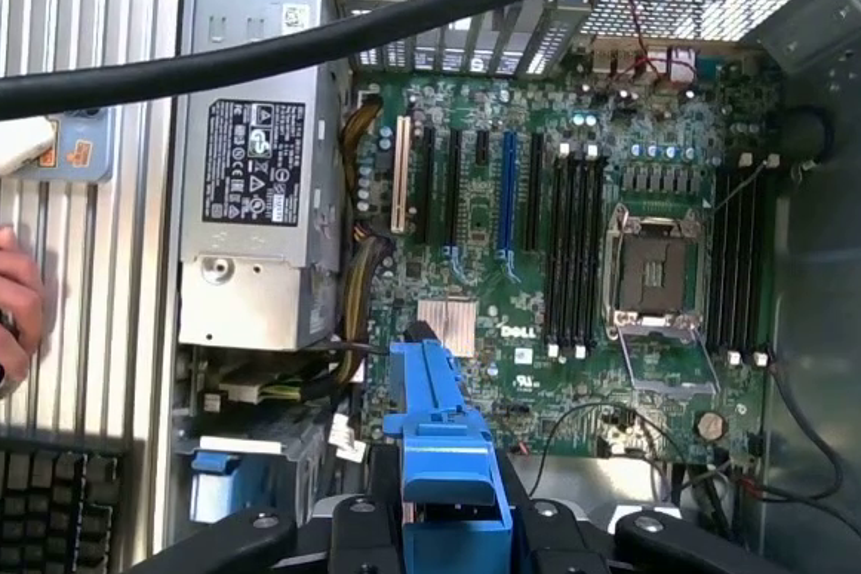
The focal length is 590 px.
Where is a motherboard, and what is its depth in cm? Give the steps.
Position in the image: (578, 220)
Opposite edges: (562, 452), (570, 60)
Apparent span = √((570 - 562)² + (452 - 60)²) = 392 px
Physical span ≈ 30.1 cm
Distance from the camera = focal length × physical span / apparent span = 590 × 30.1 / 392 = 45.3 cm
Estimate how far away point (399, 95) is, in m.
0.45
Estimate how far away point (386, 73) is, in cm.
44.8
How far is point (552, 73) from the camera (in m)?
0.44
